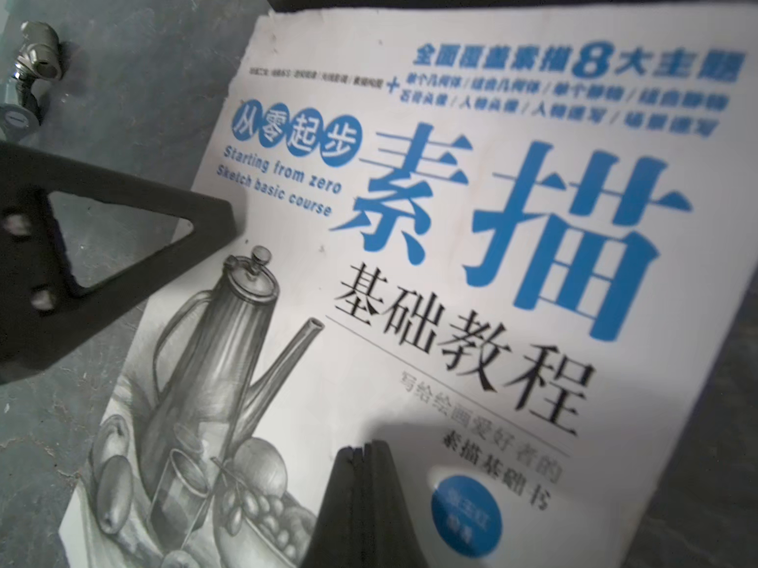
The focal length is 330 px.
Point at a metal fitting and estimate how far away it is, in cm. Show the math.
Position in the image: (25, 75)
Edge pixels: (2, 130), (53, 29)
Span in the image = √((53 − 2)² + (130 − 29)²) = 113 px
Actual span ≈ 9.9 cm
Depth = focal length × actual span ÷ span in the image = 330 × 9.9 ÷ 113 = 28.9 cm
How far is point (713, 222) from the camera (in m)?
0.073
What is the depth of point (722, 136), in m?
0.074
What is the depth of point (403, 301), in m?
0.104
